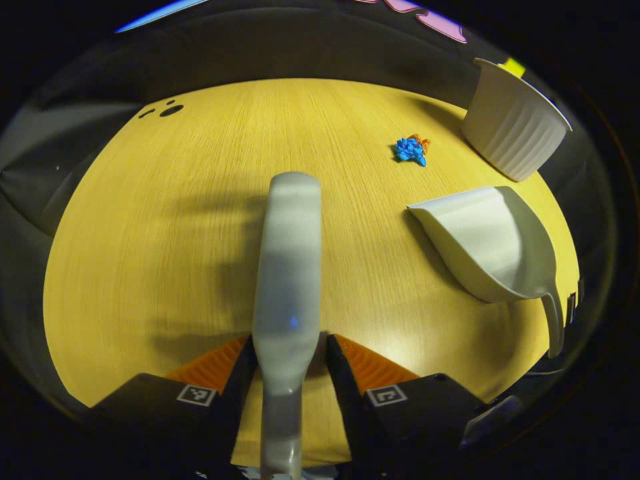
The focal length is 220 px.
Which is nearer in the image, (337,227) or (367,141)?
(337,227)

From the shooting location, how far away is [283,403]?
0.09m

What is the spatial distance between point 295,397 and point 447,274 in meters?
0.18

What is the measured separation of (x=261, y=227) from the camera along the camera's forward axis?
18.1cm

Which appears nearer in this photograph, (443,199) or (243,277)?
(243,277)

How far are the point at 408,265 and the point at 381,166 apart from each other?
0.13m

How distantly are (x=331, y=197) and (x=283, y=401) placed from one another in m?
0.19

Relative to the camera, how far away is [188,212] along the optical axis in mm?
180

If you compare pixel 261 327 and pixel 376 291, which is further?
pixel 376 291

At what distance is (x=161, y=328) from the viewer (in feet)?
0.42

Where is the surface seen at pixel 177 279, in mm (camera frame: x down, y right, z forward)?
(39, -121, 151)

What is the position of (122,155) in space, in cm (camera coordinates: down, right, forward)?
(-16.6, -31.7, 21.0)

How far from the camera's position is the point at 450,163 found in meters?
0.26

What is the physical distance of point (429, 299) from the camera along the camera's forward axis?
0.17m

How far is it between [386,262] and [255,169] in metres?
0.17

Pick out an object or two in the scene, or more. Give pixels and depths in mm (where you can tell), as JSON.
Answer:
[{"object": "wooden desktop", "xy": [161, 233], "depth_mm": 166}, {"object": "white dustpan", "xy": [488, 241]}, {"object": "bin", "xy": [518, 127]}, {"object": "pale grey small broom", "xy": [288, 266]}]

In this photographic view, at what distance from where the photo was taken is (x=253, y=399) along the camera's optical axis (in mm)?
113

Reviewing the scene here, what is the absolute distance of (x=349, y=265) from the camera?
0.576 feet
